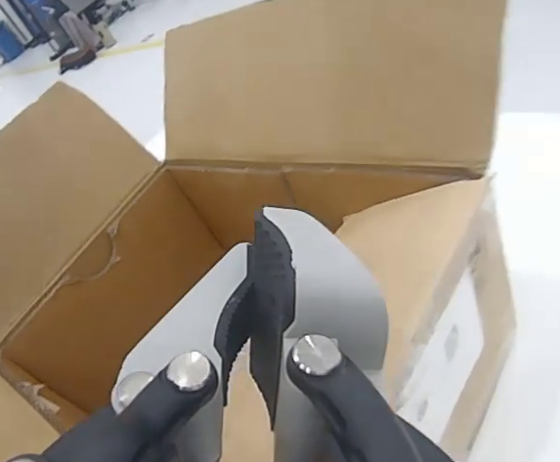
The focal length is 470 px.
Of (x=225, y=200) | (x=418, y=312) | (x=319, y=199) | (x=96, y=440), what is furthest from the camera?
(x=225, y=200)

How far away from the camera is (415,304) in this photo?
0.230 meters

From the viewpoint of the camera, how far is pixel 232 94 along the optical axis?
38.0 cm

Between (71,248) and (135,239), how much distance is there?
2.21 inches

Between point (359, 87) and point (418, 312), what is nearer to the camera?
point (418, 312)

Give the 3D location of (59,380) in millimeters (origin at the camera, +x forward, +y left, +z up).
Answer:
(390, 188, -126)

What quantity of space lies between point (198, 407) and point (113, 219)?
1.182ft

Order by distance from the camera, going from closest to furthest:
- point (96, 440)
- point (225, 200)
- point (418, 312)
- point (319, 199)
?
point (96, 440)
point (418, 312)
point (319, 199)
point (225, 200)

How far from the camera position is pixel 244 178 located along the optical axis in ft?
1.266

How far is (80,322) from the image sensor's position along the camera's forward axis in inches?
15.61

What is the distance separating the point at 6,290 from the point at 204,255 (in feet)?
0.602

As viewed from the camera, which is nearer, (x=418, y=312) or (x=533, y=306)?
(x=418, y=312)

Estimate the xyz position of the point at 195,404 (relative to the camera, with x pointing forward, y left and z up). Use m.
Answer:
(0.086, 0.016, -0.032)

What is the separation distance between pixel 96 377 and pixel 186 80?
0.908 feet

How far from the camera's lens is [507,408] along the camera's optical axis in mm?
323

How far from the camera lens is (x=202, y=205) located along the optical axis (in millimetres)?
455

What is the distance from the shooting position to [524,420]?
31.3 cm

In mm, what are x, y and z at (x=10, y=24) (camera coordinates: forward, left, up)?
(5388, 3167, 2433)

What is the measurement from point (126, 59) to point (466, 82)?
386.9 cm

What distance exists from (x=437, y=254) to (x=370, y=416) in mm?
173

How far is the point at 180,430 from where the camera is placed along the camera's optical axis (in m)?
0.084

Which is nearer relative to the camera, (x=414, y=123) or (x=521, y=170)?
(x=414, y=123)

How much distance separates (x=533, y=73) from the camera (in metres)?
1.519
